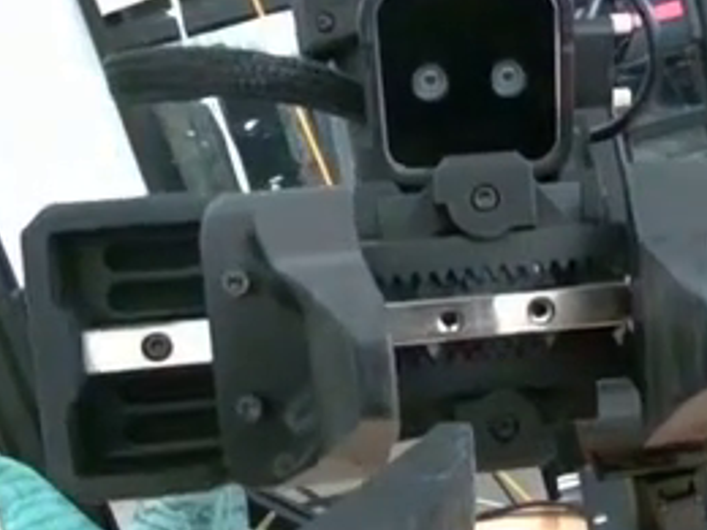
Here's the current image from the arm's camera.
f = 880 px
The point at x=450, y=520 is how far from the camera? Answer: Around 8.6 cm
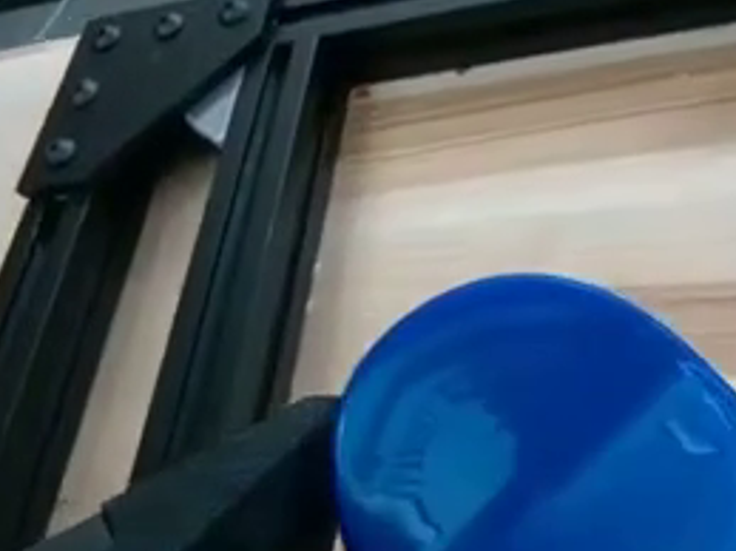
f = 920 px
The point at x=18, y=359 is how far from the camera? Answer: Around 24.2 cm
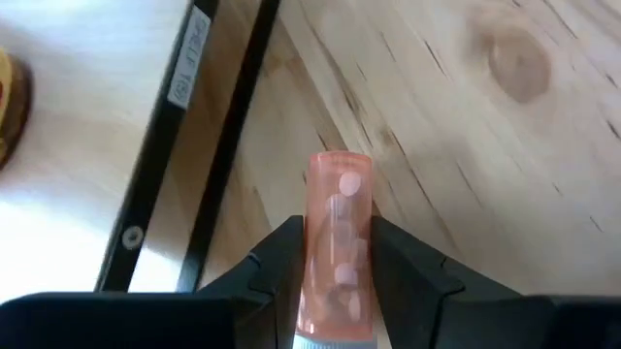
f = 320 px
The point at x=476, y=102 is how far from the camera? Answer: Around 11.5 cm
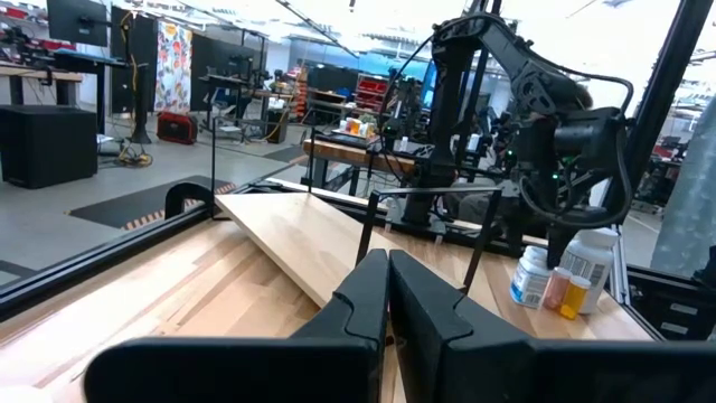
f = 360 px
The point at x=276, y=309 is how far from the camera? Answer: Around 42.6 cm
